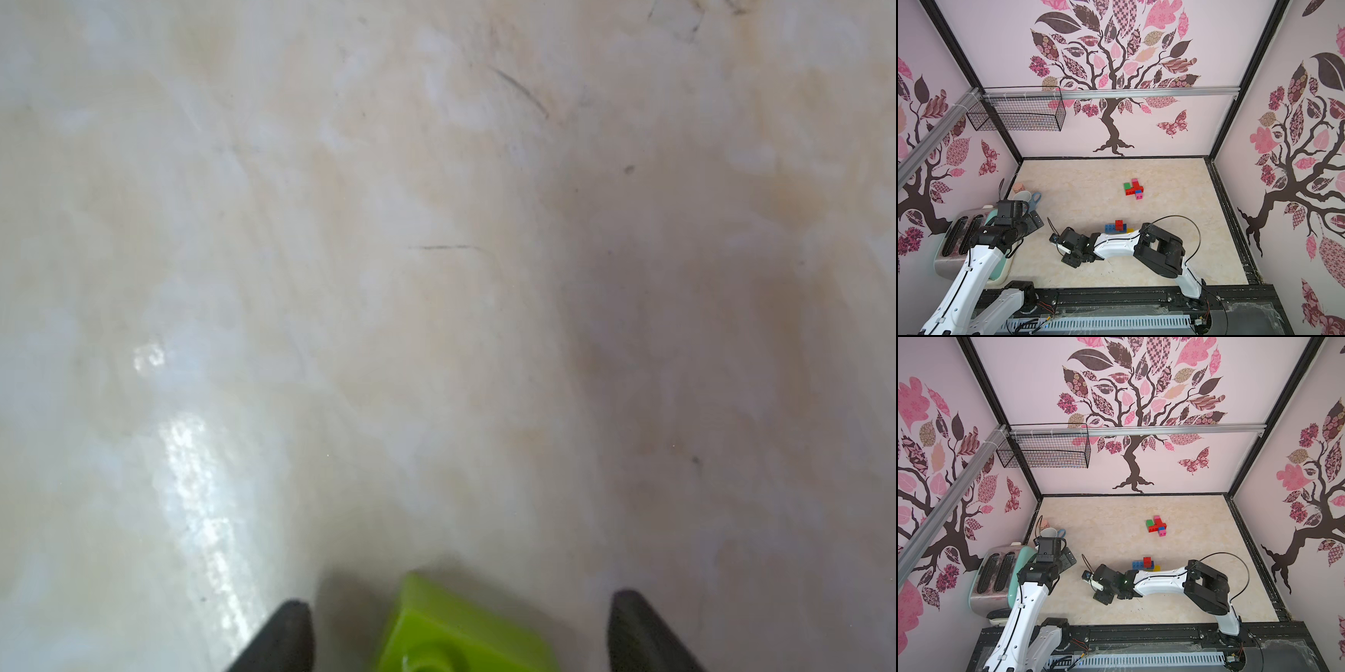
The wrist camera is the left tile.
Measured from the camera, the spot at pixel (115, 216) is 0.11 meters away.
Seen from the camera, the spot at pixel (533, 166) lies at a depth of 0.12 meters.
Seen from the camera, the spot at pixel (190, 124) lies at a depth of 0.11 meters.
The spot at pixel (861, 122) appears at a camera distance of 0.12 meters.
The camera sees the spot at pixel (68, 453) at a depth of 0.10 meters.
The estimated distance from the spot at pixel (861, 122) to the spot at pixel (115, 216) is 0.17 meters.
